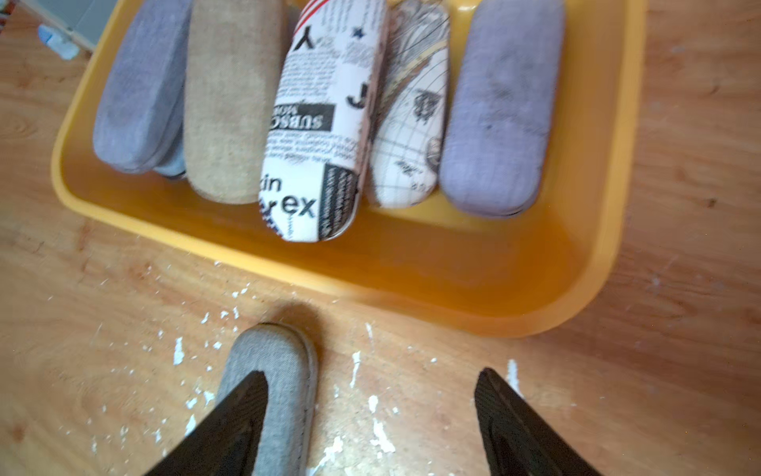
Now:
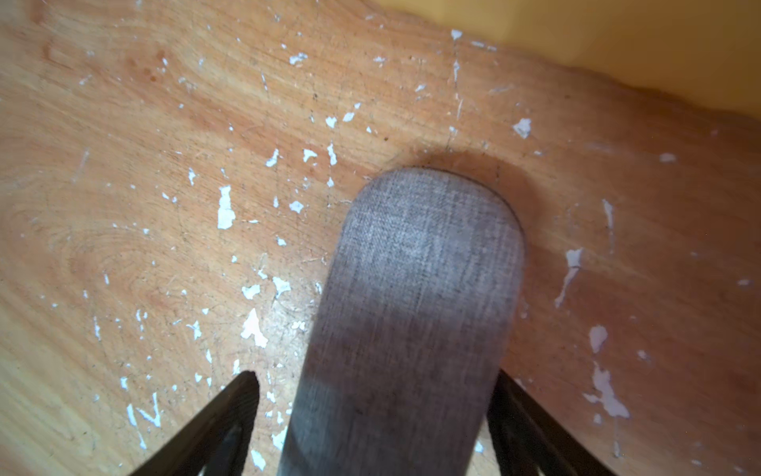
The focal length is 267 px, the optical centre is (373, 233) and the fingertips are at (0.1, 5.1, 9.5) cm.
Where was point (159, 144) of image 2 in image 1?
[143, 316]
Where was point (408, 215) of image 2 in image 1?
[250, 354]
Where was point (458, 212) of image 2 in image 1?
[269, 350]
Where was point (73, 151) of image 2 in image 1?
[92, 325]
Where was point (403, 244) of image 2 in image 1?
[246, 369]
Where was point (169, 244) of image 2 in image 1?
[145, 378]
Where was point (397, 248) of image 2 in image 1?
[244, 372]
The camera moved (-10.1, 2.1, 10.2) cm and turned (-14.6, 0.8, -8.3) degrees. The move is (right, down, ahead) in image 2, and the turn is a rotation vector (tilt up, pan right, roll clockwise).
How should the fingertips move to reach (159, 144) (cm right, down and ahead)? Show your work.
Same point in image 1: (143, 316)
Lens distortion: small, but non-square pixels can throw off triangulation
Estimated depth ≈ 14.0 cm
Right of the camera ≈ -11.2 cm
Down from the camera ≈ -4.3 cm
Offset = (right, down, depth) - fingertips = (-11.2, -4.3, 14.0) - (0.1, 5.1, 9.5) = (-11.3, -9.4, 4.5) cm
Would the fingertips close on that exact spot? no
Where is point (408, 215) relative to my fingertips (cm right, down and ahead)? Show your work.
Same point in image 1: (250, 354)
Lens distortion: small
Without the rotation = (250, 354) rotated by (14.6, -0.8, 8.3) degrees = (244, 262)
Disparity in x = 244 - 408 = -164 px
Pixels from centre = 244 - 373 = -129 px
Depth = (focal length · move right - pixels from centre · move ahead) / disparity = (267 · (-10.1) - (-129) · 10.2) / (-164) = (-2696.7 - (-1315.8)) / (-164) = -1380.9 / (-164) = 8.4 cm
Right of the camera = (x - centre x) · depth / focal length = (408 - 373) · 8.4 / 267 = 1.1 cm
Down from the camera = (y - centre y) · depth / focal length = (215 - 233) · 8.4 / 267 = -0.6 cm
Offset = (right, down, depth) - fingertips = (1.1, -0.6, 8.4) - (0.1, 5.1, 9.5) = (1.0, -5.7, -1.1) cm
Would the fingertips close on that exact spot? no
